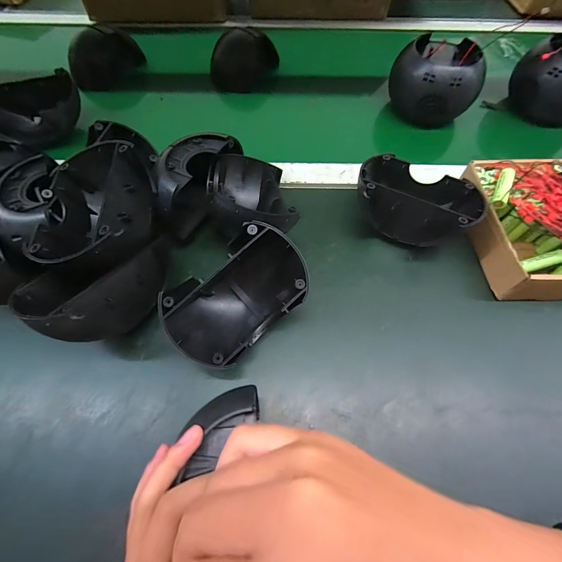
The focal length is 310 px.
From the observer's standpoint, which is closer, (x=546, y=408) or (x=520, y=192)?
(x=546, y=408)

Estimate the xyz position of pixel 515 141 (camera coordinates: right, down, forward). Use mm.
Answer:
(432, -260, 556)

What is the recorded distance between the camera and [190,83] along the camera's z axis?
0.62 metres

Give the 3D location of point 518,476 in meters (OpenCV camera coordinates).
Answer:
(0.205, 0.167, 0.282)

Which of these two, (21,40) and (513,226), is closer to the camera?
(513,226)

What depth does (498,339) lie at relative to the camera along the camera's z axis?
0.33 meters

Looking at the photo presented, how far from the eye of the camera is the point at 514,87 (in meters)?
0.49

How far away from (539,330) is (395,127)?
387 millimetres

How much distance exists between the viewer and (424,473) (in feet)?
0.91

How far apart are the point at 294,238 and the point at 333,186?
0.341 ft

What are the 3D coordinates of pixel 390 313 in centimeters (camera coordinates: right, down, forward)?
(11.9, 3.4, 34.0)

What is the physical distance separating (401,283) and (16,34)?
91.1 centimetres

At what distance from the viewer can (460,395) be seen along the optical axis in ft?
1.00

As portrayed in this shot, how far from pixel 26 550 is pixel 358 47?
78.3 cm

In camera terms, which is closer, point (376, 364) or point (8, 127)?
point (376, 364)

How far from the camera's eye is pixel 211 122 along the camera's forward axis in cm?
53.0

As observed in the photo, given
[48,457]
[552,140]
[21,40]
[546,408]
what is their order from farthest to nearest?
1. [21,40]
2. [552,140]
3. [546,408]
4. [48,457]

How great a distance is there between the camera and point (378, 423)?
29.3cm

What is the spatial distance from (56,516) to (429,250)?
0.44m

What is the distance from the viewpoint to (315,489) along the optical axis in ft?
0.33

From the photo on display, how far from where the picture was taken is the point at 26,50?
24.90 inches

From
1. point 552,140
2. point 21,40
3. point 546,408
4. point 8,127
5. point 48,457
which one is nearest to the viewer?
point 48,457

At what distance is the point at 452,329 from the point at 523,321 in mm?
79
